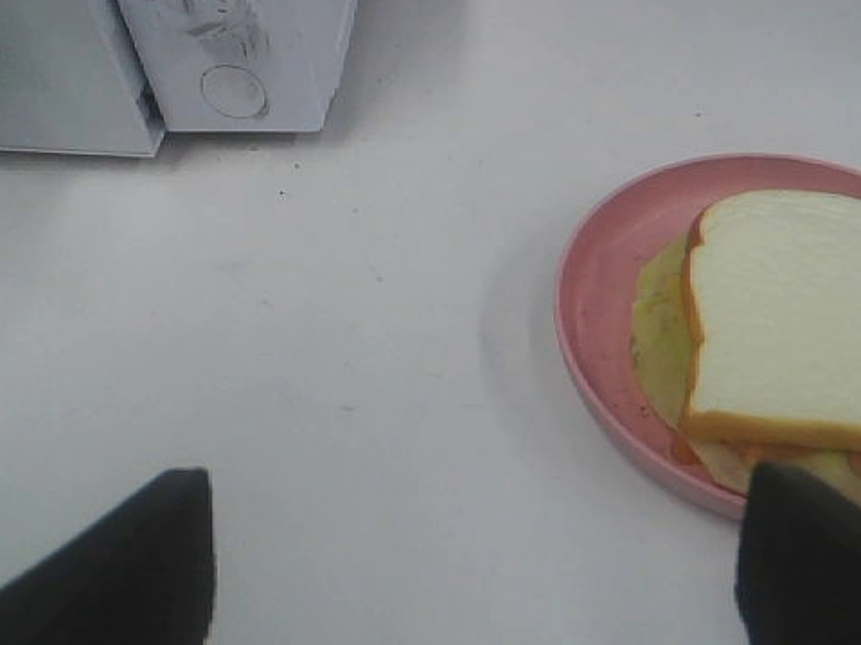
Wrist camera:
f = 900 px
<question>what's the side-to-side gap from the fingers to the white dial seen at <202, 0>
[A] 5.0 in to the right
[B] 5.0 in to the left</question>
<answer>B</answer>
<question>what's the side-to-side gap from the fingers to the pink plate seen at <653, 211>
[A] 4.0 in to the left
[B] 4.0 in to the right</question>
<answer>B</answer>
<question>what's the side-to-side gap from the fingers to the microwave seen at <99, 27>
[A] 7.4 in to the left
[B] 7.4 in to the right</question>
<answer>A</answer>
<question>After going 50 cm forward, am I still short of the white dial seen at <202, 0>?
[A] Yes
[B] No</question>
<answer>B</answer>
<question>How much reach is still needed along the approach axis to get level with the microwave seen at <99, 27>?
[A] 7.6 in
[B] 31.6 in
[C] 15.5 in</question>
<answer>C</answer>
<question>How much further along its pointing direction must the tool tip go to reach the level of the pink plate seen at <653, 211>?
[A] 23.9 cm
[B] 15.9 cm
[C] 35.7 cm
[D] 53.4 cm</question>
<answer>C</answer>
